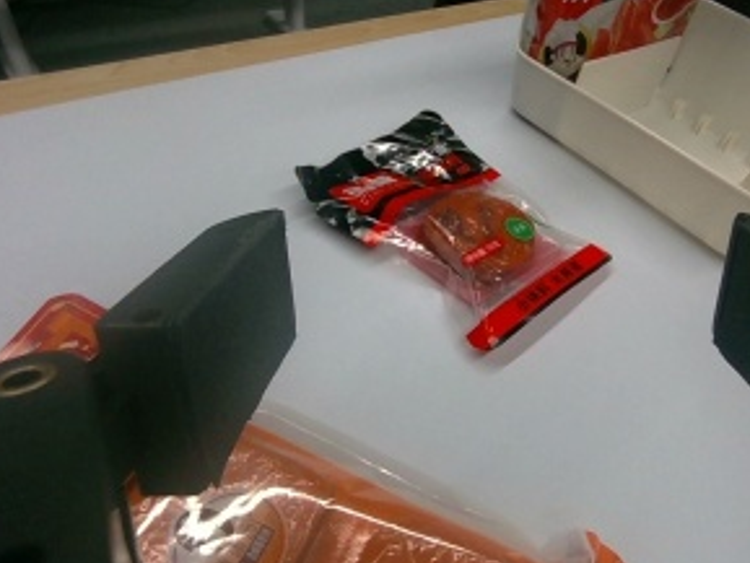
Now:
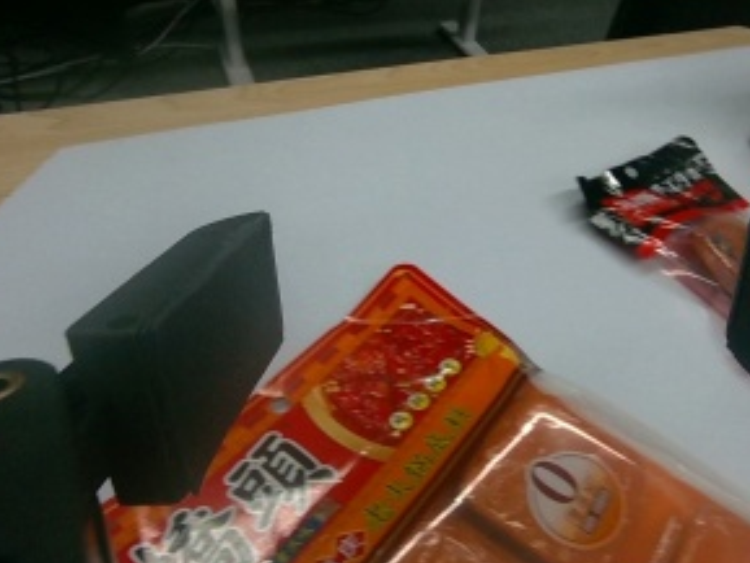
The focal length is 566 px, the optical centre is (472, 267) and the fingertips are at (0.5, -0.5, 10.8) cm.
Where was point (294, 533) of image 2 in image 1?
out of view
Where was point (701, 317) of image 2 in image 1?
[435, 301]
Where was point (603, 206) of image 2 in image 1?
[330, 196]
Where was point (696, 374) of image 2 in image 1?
[424, 367]
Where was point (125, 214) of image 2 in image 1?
out of view
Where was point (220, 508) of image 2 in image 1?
out of view
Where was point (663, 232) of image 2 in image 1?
[395, 216]
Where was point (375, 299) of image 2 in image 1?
[24, 340]
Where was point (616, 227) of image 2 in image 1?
[343, 217]
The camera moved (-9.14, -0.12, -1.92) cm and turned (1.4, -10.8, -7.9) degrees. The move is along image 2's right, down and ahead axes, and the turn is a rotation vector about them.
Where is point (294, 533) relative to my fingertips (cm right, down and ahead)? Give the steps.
Match in image 1: out of view, so can't triangulate
Depth by eye ≈ 18.8 cm
Right of the camera = (x − centre x) × depth / focal length = (294 − 472) × 18.8 / 566 = -5.9 cm
Down from the camera = (y − centre y) × depth / focal length = (533 − 267) × 18.8 / 566 = 8.8 cm
From the fingertips = (right, down, depth) − fingertips = (-5.9, 8.8, 18.8) − (0.5, -0.5, 10.8) = (-6.4, 9.3, 8.0) cm
Between the fingers? no
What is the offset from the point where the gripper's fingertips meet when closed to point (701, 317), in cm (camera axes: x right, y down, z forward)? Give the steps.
Match in image 1: (435, 301)
Lens distortion: small
With the camera's turn undone = (435, 301) rotated by (-1.4, 10.8, 7.9) degrees = (536, 317)
Disparity in x = 536 − 701 = -165 px
Pixels from centre = 536 − 472 = 64 px
Depth = (focal length × move right − pixels from centre × move ahead) / disparity = (566 × (-9.14) − 64 × (-1.92)) / (-165) = (-5173.24 − (-122.88)) / (-165) = -5050.36 / (-165) = 30.6 cm
Right of the camera = (x − centre x) × depth / focal length = (701 − 472) × 30.6 / 566 = 12.4 cm
Down from the camera = (y − centre y) × depth / focal length = (317 − 267) × 30.6 / 566 = 2.7 cm
From the fingertips = (right, down, depth) − fingertips = (12.4, 2.7, 30.6) − (0.5, -0.5, 10.8) = (11.9, 3.2, 19.8) cm
Between the fingers? no
